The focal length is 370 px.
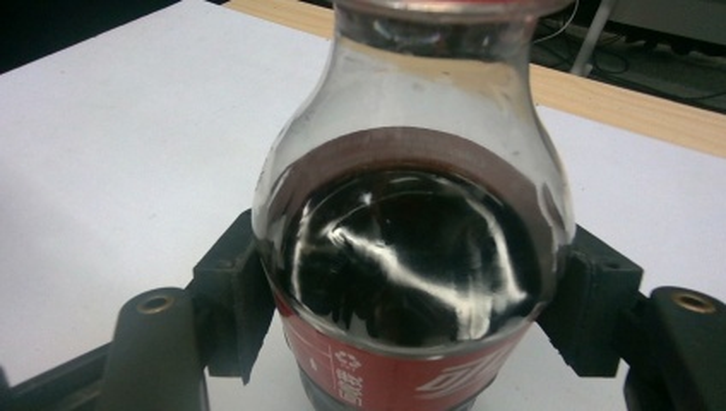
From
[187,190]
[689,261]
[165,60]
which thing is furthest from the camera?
[165,60]

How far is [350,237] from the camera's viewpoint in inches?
2.50

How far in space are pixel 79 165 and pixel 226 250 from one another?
0.239 metres

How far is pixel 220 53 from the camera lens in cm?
34.9

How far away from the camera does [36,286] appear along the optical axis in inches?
7.33

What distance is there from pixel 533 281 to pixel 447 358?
20 millimetres

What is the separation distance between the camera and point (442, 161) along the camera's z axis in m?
0.062

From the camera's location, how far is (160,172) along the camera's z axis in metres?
0.241

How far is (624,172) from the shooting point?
0.227m

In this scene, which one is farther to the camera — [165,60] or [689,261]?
[165,60]

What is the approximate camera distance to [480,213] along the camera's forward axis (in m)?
0.063

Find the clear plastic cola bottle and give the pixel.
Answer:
(411, 223)

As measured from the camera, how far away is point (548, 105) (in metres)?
0.294

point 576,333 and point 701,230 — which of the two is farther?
point 701,230

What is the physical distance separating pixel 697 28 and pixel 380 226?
150.8 cm

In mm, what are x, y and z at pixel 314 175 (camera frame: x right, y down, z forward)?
(-8, -5, 66)

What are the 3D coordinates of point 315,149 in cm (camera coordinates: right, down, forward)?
(-0.8, -1.0, 6.6)
